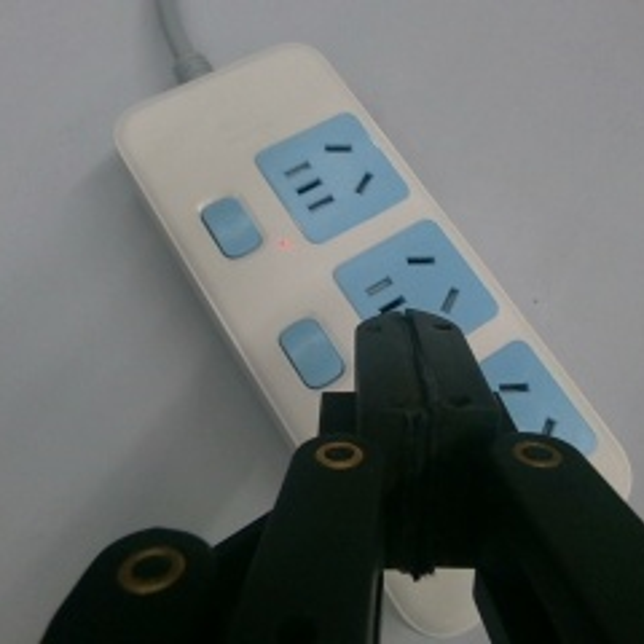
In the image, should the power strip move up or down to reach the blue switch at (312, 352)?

down

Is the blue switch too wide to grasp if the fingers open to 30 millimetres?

no

